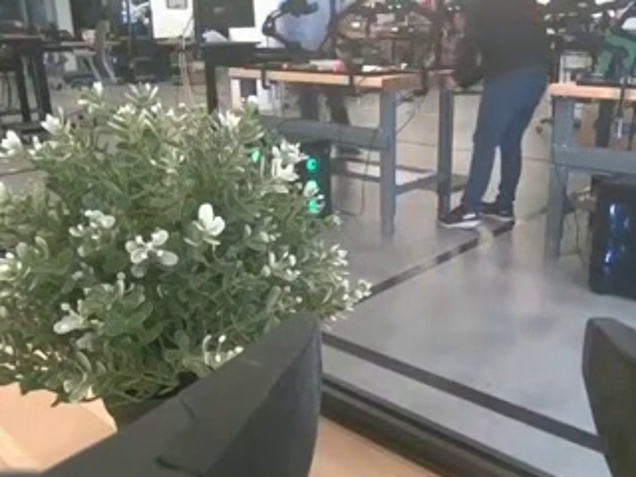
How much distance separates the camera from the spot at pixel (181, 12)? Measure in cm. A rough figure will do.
451 centimetres
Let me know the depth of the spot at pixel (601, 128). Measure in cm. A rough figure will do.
306 centimetres
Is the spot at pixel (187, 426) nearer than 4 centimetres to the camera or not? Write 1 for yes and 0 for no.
0
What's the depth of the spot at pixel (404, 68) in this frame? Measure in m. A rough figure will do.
3.56 metres
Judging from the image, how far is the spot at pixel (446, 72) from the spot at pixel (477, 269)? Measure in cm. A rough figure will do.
125 centimetres
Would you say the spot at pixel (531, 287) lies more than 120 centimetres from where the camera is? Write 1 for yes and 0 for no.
1
